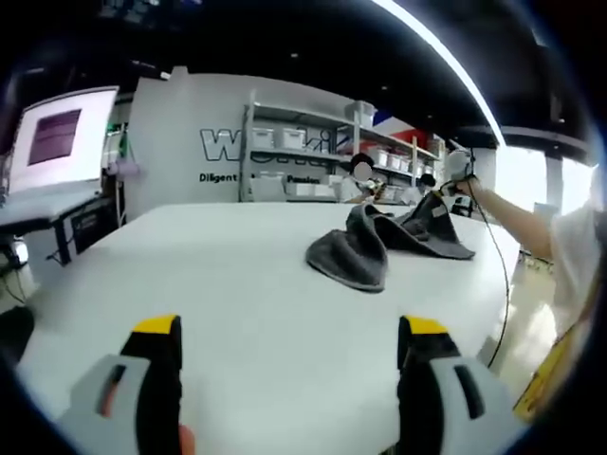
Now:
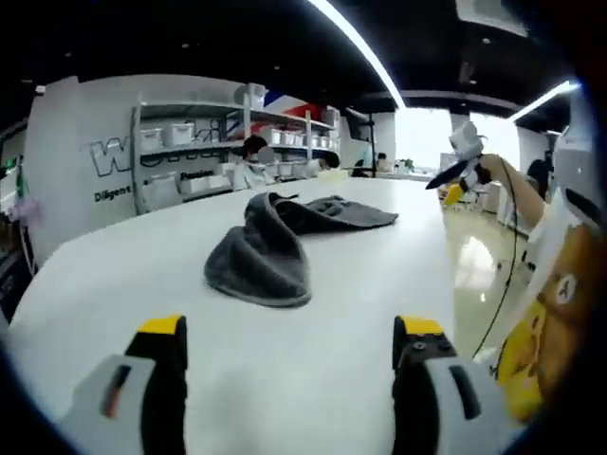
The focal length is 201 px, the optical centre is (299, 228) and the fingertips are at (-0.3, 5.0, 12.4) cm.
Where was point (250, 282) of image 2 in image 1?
[341, 268]
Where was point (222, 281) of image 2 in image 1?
[319, 262]
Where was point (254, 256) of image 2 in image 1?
[349, 251]
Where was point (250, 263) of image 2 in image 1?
[346, 254]
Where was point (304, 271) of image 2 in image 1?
[383, 271]
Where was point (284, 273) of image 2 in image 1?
[367, 267]
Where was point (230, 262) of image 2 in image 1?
[330, 250]
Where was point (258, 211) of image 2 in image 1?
[357, 219]
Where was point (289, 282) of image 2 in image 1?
[370, 274]
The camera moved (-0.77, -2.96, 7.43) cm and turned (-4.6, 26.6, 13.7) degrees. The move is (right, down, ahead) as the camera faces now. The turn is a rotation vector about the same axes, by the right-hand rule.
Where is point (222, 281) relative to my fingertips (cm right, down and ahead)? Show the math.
Match in image 1: (319, 262)
Lens distortion: too large to triangulate
Depth: about 24.2 cm
Right of the camera: about -10.1 cm
Down from the camera: about 6.9 cm
From the fingertips = (right, down, depth) - fingertips = (-10.1, 6.9, 24.2) - (-0.3, 5.0, 12.4) = (-9.8, 1.9, 11.8) cm
Between the fingers? no
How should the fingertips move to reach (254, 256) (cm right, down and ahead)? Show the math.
Match in image 1: (349, 251)
Lens distortion: small
With the camera's turn undone = (349, 251) rotated by (4.6, -26.6, -13.7) degrees = (257, 233)
Disparity in y = 233 - 256 = -23 px
Pixels from centre = 233 - 228 = 5 px
Depth = (focal length * move down - pixels from centre * move ahead) / disparity = (201 * (-2.96) - 5 * 7.43) / (-23) = (-594.96 - 37.15) / (-23) = -632.11 / (-23) = 27.5 cm
Right of the camera: about -6.4 cm
Down from the camera: about 3.9 cm
From the fingertips = (right, down, depth) - fingertips = (-6.4, 3.9, 27.5) - (-0.3, 5.0, 12.4) = (-6.1, -1.1, 15.1) cm
Between the fingers? no
